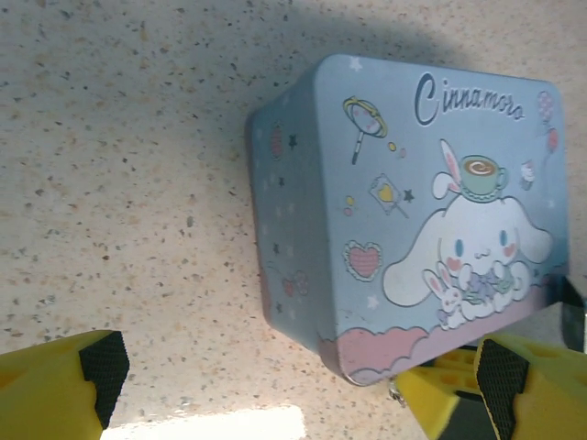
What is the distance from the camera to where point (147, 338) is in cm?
17.0

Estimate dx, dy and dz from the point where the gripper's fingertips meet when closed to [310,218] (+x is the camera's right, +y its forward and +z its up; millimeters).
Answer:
(5, 48, 35)

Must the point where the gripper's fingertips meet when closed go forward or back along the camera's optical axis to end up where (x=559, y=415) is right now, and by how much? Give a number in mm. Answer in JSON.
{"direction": "back", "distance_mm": 28}

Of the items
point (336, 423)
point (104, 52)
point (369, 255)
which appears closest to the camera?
point (369, 255)

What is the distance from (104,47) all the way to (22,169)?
6.5 centimetres

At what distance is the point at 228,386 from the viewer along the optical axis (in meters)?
0.189

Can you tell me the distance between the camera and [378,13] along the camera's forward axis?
0.240m

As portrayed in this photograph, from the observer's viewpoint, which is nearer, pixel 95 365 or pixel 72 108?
pixel 95 365

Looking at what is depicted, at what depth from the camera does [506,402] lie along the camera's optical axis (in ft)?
0.265

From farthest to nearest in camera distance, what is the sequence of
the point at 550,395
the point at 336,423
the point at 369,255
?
the point at 336,423
the point at 369,255
the point at 550,395

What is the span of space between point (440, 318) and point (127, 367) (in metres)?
0.127

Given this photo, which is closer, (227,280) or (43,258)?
(43,258)

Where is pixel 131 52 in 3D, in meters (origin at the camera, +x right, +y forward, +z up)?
(-0.076, 0.167, 0.079)

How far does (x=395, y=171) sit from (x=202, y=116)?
10.2 centimetres

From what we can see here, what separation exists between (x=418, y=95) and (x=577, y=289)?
145 millimetres

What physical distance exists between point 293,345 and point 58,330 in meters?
0.119

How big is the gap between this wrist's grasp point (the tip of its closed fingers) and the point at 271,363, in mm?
118

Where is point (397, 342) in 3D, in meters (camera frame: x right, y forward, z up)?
(0.043, 0.146, -0.050)

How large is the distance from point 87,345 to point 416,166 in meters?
0.132

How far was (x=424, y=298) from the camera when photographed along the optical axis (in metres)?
0.153

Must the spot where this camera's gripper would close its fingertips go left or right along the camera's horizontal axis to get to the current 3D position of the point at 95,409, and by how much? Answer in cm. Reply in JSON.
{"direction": "left", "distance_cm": 4.7}

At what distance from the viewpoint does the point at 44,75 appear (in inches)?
5.94

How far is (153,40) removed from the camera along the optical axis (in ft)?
0.564

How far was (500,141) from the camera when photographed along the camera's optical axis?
0.587 ft

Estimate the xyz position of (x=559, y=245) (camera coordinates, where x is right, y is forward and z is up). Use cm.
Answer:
(15.6, 20.7, -1.5)

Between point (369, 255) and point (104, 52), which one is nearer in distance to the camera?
point (369, 255)

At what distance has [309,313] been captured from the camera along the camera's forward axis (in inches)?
5.94
